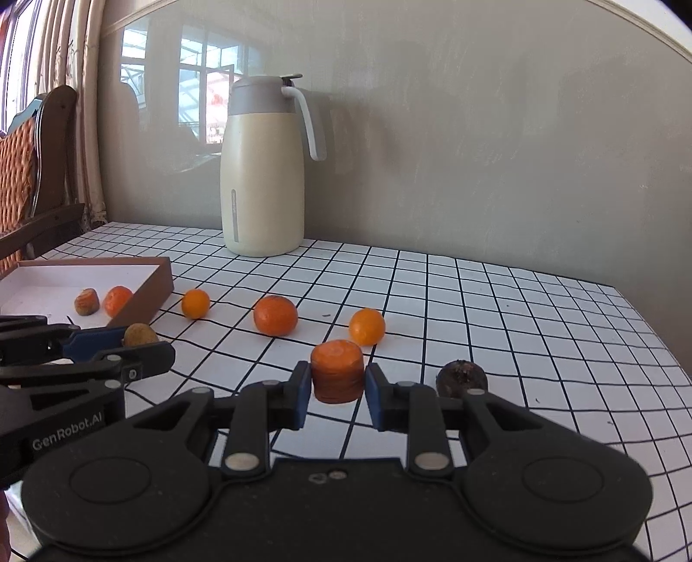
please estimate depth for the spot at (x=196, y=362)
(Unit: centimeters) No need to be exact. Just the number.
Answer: 27
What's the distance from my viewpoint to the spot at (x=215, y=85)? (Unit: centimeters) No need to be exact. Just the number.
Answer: 51
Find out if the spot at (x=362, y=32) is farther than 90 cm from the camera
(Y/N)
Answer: N
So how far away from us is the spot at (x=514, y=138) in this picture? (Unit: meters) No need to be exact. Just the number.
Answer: 0.43
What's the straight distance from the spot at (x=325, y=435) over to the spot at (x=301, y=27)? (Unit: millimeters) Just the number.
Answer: 612
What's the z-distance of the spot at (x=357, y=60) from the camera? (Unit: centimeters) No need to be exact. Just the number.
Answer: 44
